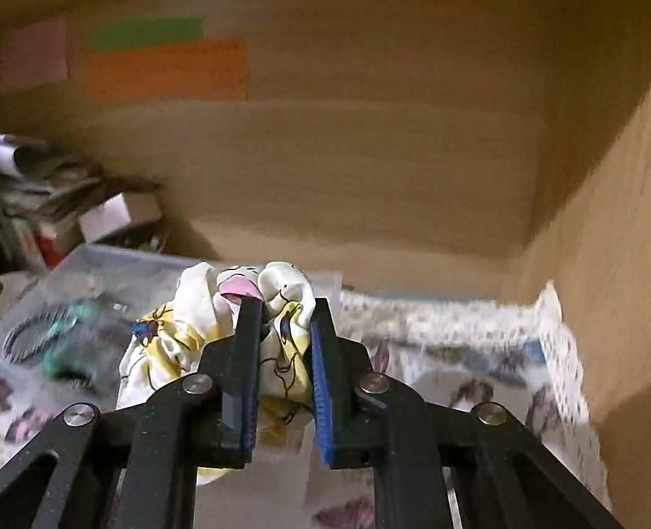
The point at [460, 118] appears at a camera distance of 0.339 m.
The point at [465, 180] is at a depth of 0.373 m.
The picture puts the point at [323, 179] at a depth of 0.393 m.
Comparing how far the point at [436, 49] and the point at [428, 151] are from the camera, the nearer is the point at [436, 49].
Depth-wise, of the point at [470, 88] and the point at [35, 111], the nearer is the point at [470, 88].
